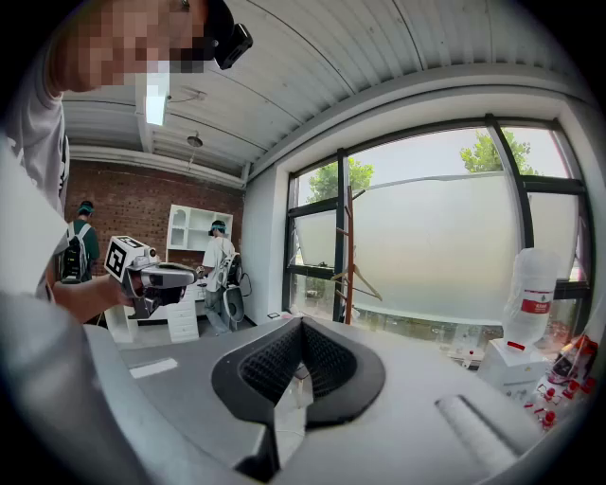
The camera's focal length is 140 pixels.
What is the distance between the surface at <309, 119> and the surface at <189, 176>, measured point to point? Use a full sentence.

The actual distance between the surface at <309, 119> and the surface at <189, 176> is close to 7.1 feet.

The surface at <272, 264> or the surface at <252, 167>, farther from camera? Use a full sentence.

Of the surface at <272, 264> and the surface at <252, 167>, the more distant from the viewpoint is the surface at <252, 167>.

Locate a stand with one point. Don't guess: give "NOT_FOUND" if it isn't shown.

<350, 255>

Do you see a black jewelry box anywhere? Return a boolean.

false

